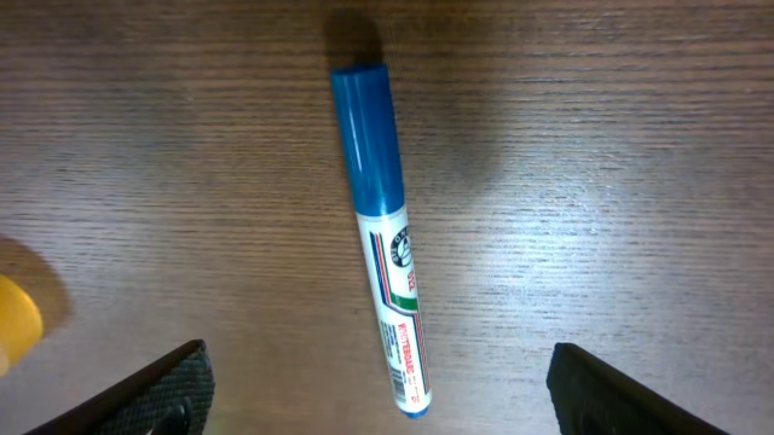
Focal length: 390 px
Prompt: Looking at the wrist feed, should the fingers be moved up or down to point at the blue-capped marker near (358, 82)?
Response: up

Prompt: Say the depth of the blue-capped marker near (358, 82). Roughly is fine.
Response: 9 cm

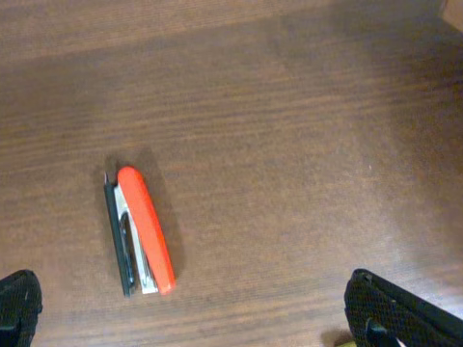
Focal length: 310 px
Prompt: Say the depth of the orange-red cutter near (134, 222). Roughly is fine.
Response: 25 cm

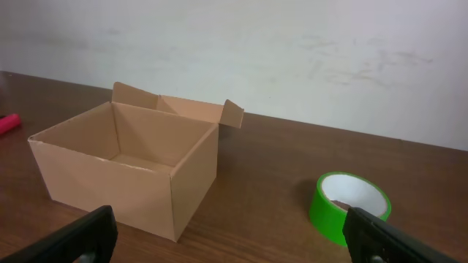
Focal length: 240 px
Prompt: Say the depth of the green tape roll near (341, 187). Roughly is fine.
Response: 35 cm

